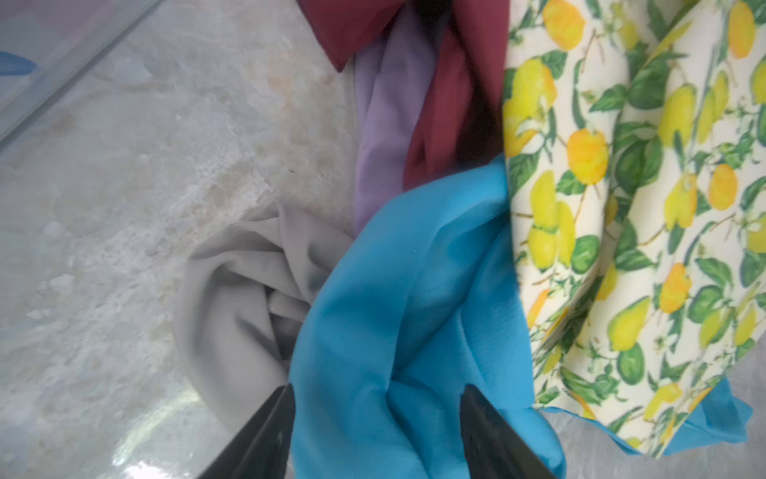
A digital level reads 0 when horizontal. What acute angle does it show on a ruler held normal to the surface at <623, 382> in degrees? roughly 70°
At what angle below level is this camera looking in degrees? roughly 68°
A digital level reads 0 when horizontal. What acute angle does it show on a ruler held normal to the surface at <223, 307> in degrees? roughly 82°
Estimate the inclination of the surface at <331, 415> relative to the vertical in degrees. roughly 63°
